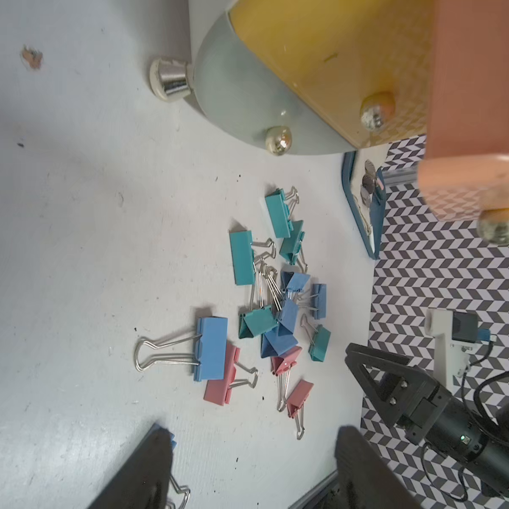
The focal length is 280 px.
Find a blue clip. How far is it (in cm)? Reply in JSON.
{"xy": [212, 325], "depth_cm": 24.9}
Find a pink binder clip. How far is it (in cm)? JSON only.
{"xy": [220, 387], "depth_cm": 26.1}
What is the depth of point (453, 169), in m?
0.093
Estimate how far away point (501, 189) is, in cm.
10.2
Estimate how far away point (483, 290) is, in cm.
70.9
